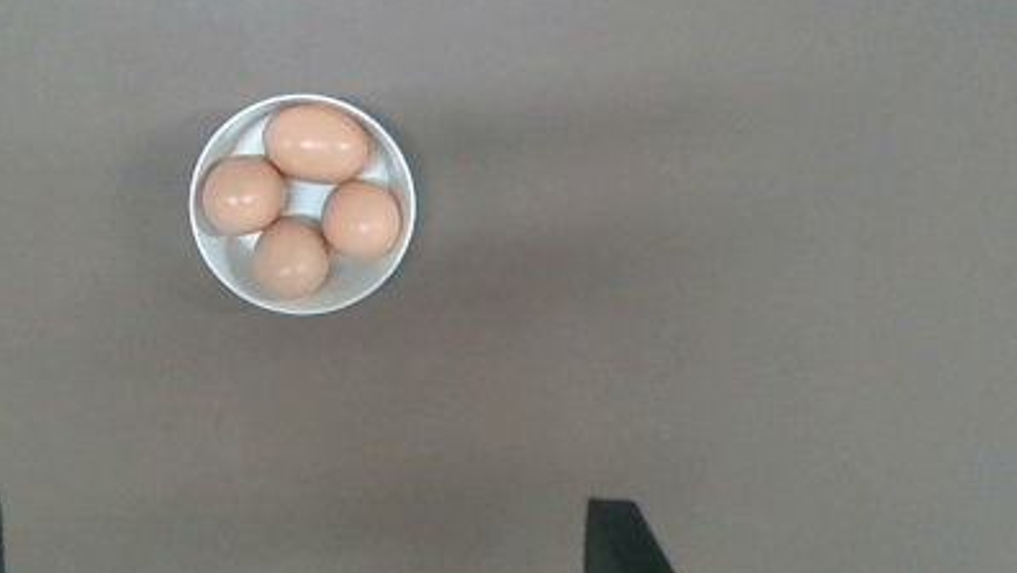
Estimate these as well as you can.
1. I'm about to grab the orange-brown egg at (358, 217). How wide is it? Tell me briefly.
Around 4.3 centimeters, I'd say.
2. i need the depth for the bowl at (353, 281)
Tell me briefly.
About 54.0 centimeters.
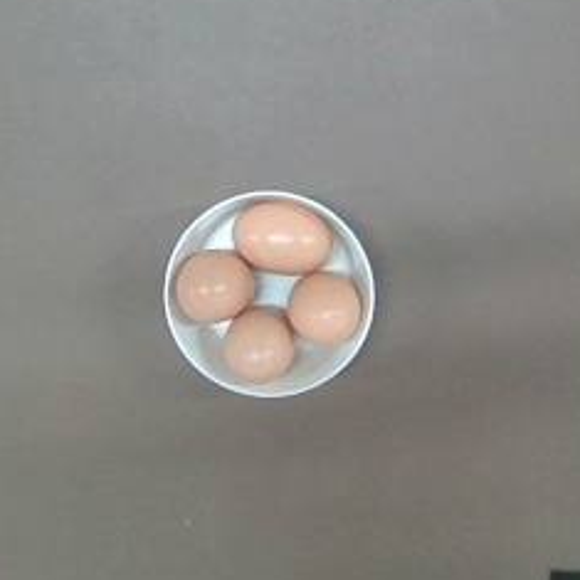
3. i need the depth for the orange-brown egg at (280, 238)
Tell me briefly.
About 54.2 centimeters.
